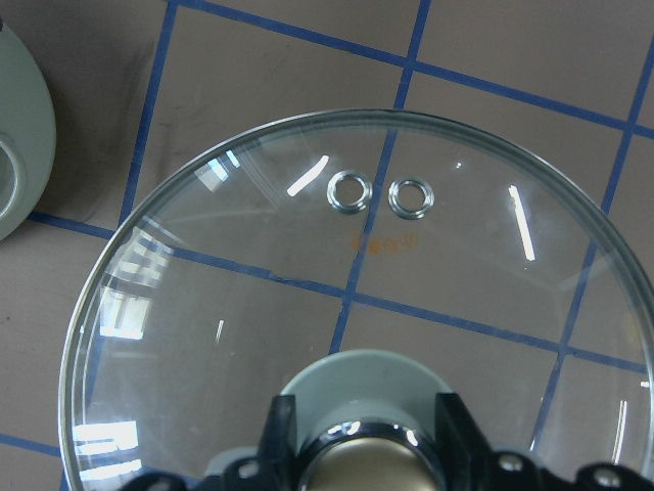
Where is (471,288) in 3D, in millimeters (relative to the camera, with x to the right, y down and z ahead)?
(133, 45, 455)

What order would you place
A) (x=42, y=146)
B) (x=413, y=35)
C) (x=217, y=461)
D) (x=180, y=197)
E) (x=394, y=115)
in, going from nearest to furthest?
(x=394, y=115), (x=180, y=197), (x=217, y=461), (x=42, y=146), (x=413, y=35)

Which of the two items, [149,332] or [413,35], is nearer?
[149,332]

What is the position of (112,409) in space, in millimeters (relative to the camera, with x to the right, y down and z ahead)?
(-101, 77, 216)

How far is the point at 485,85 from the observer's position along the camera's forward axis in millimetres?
469

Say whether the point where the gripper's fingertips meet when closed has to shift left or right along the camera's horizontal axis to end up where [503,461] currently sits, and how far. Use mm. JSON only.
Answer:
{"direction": "right", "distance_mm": 29}

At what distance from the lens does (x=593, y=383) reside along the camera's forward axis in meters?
0.43

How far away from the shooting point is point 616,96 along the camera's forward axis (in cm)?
47.4

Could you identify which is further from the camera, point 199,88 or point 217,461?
point 199,88

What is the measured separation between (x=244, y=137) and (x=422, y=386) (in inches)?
4.89

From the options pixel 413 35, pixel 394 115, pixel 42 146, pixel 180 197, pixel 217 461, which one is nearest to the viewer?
pixel 394 115

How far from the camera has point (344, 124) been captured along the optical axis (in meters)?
0.20

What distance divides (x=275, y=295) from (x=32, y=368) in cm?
26.9

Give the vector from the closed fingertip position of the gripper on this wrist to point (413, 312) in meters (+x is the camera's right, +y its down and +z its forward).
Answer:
(0.072, 0.012, 0.328)

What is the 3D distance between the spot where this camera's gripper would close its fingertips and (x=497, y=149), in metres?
0.12

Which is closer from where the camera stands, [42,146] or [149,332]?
[149,332]

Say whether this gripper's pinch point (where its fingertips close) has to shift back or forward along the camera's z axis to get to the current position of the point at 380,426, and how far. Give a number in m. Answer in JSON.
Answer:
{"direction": "back", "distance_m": 0.030}

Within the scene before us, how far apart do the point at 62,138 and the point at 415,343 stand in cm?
40.5

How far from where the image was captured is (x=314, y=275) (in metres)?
0.46

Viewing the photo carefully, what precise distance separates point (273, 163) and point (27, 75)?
0.33m

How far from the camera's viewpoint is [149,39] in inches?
17.85

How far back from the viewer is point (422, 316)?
486 millimetres

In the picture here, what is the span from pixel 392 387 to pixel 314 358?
0.33 meters

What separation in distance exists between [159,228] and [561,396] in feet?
1.30

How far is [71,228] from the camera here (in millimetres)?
470

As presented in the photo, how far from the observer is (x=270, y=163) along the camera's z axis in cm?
21.7

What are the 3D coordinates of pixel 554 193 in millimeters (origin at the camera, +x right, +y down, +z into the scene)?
(92, -20, 197)
